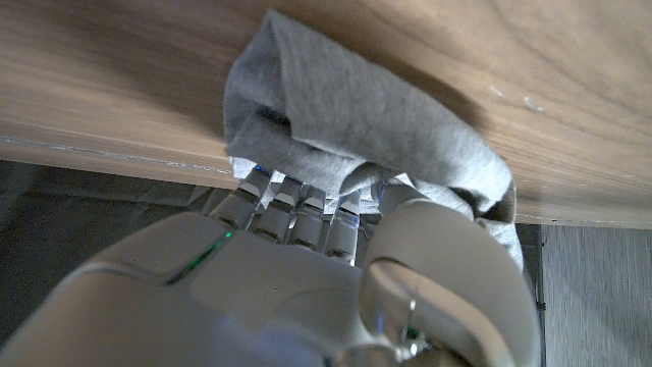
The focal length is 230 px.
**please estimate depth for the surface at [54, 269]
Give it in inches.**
16.7 inches.

